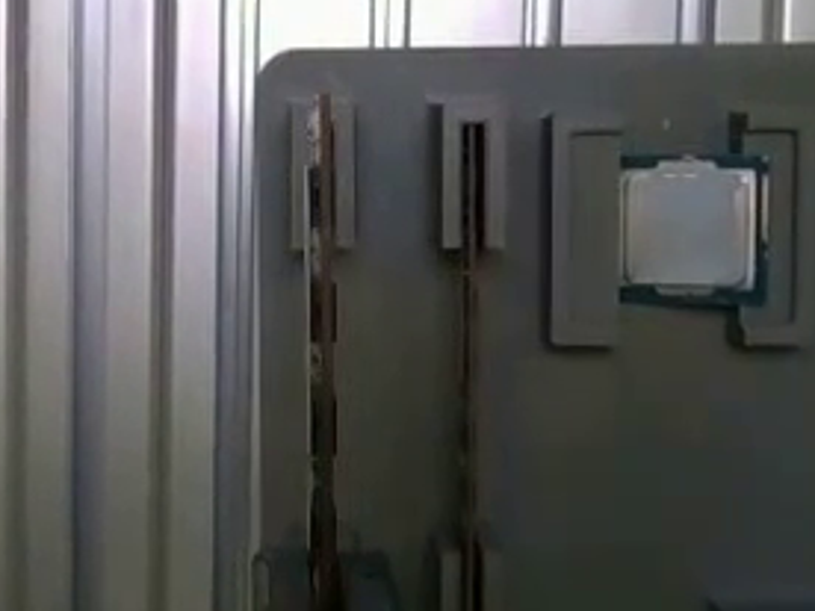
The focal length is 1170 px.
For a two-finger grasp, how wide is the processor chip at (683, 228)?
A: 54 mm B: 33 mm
B
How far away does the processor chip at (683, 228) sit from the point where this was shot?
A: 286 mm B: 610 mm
A
